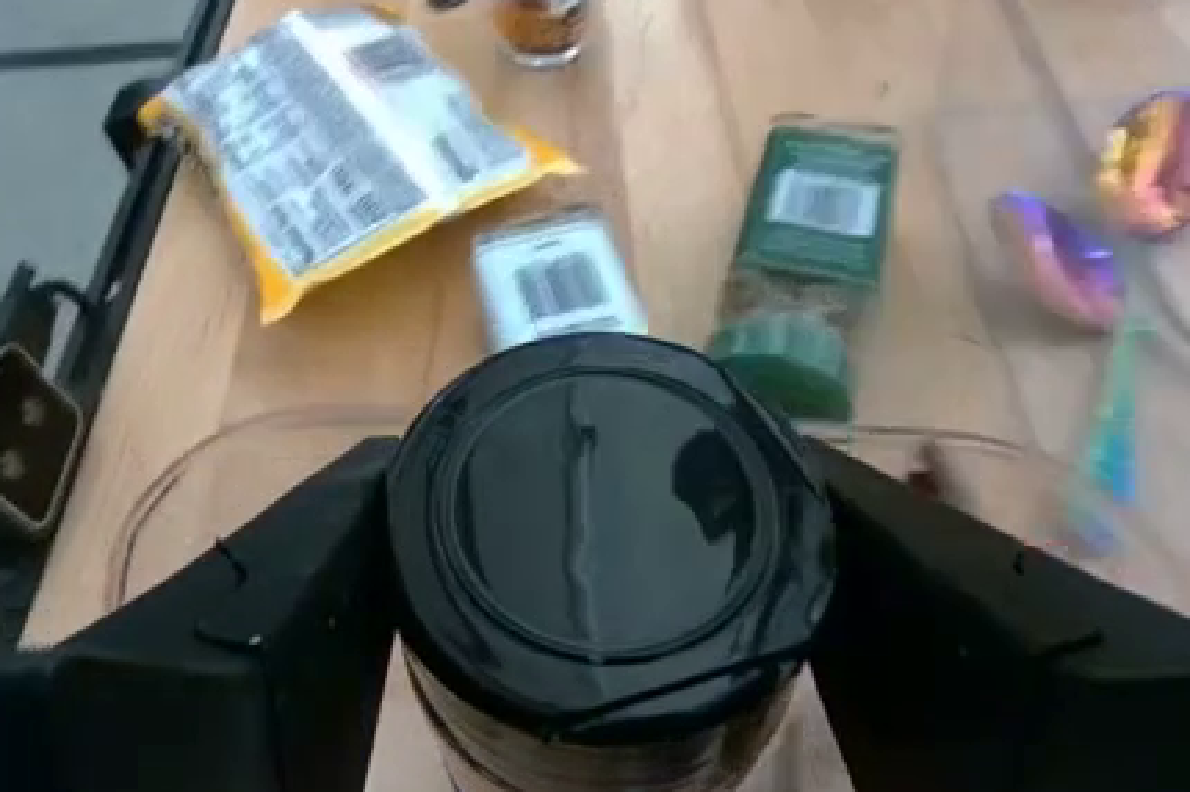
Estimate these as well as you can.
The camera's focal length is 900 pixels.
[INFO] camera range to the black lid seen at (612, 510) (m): 0.084
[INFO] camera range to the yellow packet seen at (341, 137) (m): 0.317
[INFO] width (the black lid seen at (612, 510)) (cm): 4.0
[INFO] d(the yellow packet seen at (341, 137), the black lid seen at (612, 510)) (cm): 25.6
